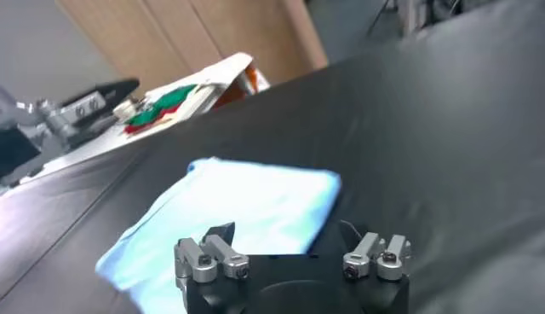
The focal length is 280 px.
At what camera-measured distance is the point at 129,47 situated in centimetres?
209.5

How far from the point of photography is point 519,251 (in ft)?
0.581

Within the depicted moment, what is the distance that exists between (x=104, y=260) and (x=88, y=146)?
1052 millimetres

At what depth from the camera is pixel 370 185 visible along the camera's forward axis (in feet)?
0.930

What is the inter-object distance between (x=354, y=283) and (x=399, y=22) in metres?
3.403

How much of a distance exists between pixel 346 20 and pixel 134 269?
14.258ft

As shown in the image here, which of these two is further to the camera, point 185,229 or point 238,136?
point 238,136

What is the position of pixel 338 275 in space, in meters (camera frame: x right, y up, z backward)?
(0.035, -0.062, -0.154)

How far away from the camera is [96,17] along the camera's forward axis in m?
1.967

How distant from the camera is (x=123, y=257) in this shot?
0.396 meters

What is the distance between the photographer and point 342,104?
43.3cm

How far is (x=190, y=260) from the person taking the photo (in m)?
0.163

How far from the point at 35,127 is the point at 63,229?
1.830ft

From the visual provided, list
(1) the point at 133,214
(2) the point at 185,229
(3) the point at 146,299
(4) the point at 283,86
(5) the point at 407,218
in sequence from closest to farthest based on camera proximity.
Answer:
(5) the point at 407,218 < (3) the point at 146,299 < (2) the point at 185,229 < (1) the point at 133,214 < (4) the point at 283,86

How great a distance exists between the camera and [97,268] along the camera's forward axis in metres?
0.422

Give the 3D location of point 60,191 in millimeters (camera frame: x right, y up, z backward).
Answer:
(-677, -94, -878)

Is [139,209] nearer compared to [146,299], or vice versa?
[146,299]

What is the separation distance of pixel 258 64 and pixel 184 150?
145.7 centimetres

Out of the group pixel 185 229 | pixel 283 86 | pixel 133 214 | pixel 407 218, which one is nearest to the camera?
pixel 407 218

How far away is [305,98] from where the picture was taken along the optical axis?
1.688ft

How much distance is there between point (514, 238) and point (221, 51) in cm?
190.0

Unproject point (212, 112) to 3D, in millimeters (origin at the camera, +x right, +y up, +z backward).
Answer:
(-160, 128, -728)

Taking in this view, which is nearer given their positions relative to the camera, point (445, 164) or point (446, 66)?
point (445, 164)
